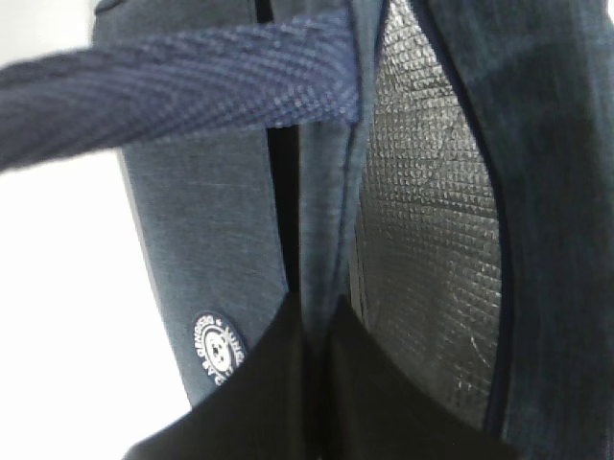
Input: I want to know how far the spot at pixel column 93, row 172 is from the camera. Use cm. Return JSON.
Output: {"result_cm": 26.8}
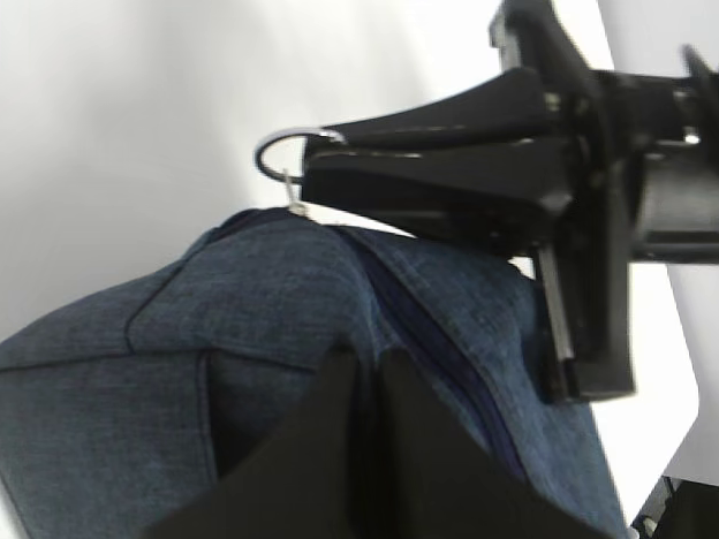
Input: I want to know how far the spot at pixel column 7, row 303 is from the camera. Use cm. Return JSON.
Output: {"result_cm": 24.7}
